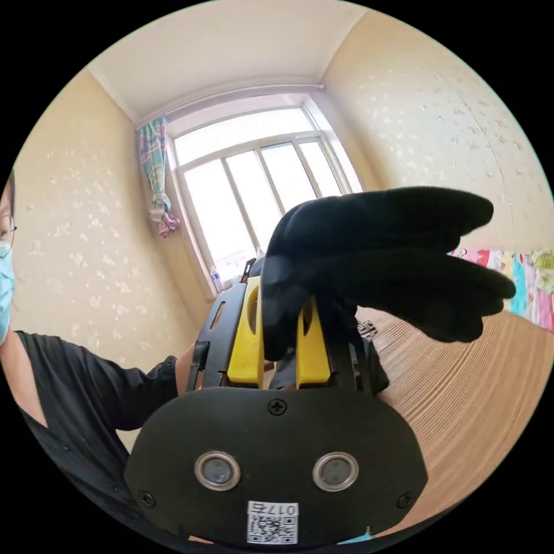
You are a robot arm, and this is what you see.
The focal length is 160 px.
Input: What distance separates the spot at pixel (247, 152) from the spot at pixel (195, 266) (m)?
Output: 1.54m
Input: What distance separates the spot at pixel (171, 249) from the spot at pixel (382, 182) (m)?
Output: 2.70m
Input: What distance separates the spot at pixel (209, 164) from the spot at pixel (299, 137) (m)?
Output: 1.25m
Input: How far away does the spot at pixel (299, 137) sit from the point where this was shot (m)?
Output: 1.65m
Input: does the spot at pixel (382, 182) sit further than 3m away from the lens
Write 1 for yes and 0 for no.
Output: 0
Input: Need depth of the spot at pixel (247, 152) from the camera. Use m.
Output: 1.62m
